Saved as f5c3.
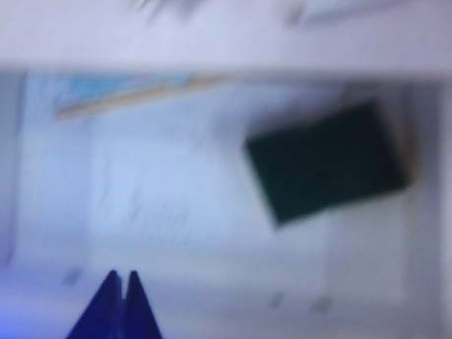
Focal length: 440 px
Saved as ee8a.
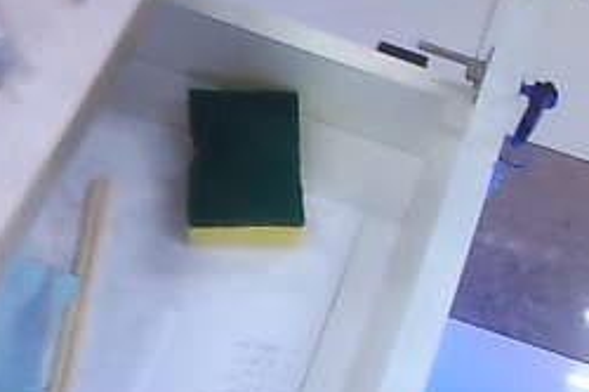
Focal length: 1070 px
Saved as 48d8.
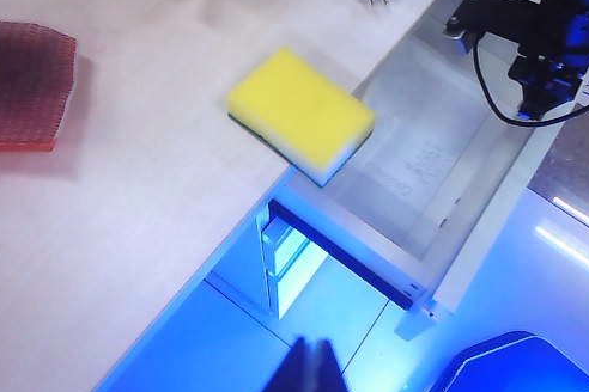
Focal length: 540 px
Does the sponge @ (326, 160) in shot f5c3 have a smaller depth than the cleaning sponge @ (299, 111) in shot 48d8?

yes

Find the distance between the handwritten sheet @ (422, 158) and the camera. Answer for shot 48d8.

64.9 cm

